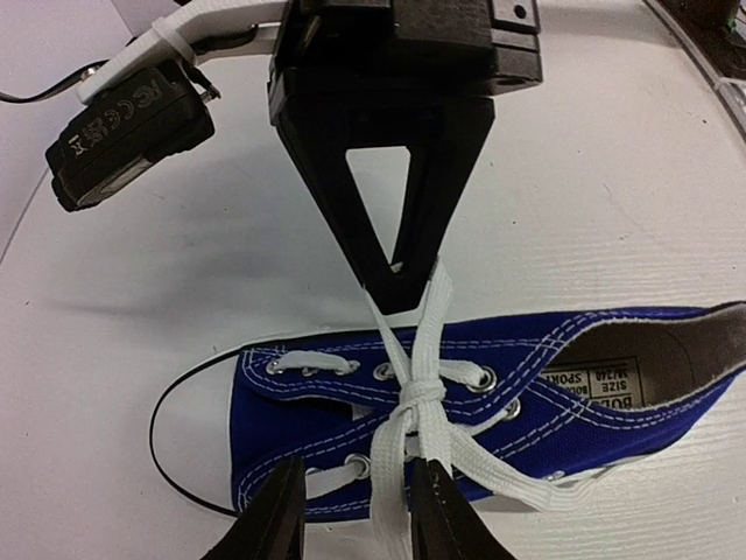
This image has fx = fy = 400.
the printed size label offset left or right of the gripper	Right by 10.5 cm.
fingertip approach offset of the printed size label	4.7 cm.
